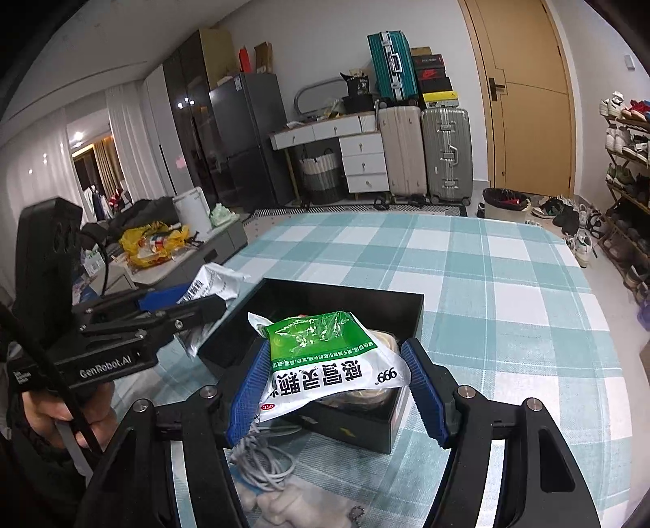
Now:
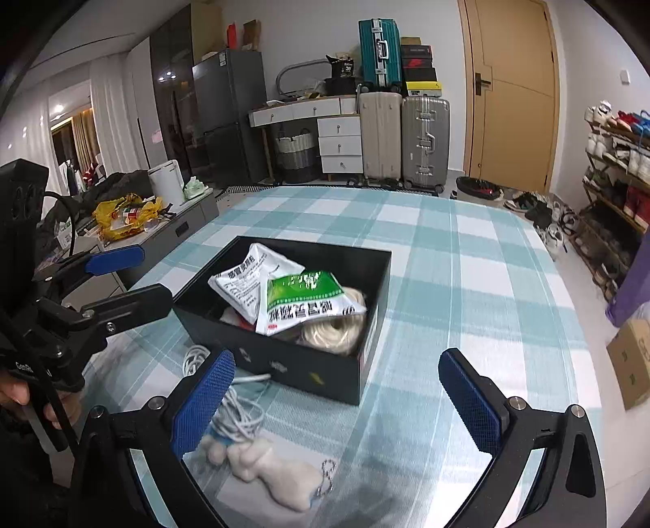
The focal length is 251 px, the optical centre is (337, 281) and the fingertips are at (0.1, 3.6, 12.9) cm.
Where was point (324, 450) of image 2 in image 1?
[353, 496]
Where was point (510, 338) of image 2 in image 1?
[545, 372]
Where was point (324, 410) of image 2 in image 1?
[355, 459]
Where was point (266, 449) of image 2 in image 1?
[296, 496]
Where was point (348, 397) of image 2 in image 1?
[379, 448]
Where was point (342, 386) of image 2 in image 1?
[373, 439]
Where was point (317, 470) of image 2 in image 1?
[345, 515]
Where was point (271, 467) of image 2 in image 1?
[300, 512]
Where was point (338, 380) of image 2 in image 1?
[370, 435]
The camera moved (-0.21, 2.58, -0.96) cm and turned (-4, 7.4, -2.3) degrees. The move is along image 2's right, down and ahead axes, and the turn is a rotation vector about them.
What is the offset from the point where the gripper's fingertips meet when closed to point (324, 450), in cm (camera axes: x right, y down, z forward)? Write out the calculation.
Same point in image 1: (353, 496)
Lens distortion: too large to triangulate
Depth by eye ≈ 15.8 cm
Right of the camera ≈ -1.0 cm
Down from the camera ≈ 12.8 cm
From the fingertips = (right, down, depth) - fingertips = (-1.0, 12.8, 15.8) - (0.1, 3.6, 12.9) = (-1.1, 9.2, 2.9) cm
If I closed now, would that point be between the fingertips? no
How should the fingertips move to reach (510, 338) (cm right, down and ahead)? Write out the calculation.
Same point in image 1: (545, 372)
Lens distortion: too large to triangulate
Depth by eye ≈ 21.5 cm
Right of the camera ≈ 18.5 cm
Down from the camera ≈ 6.2 cm
From the fingertips = (right, down, depth) - fingertips = (18.5, 6.2, 21.5) - (0.1, 3.6, 12.9) = (18.4, 2.6, 8.6) cm
If I closed now, would that point be between the fingertips? no
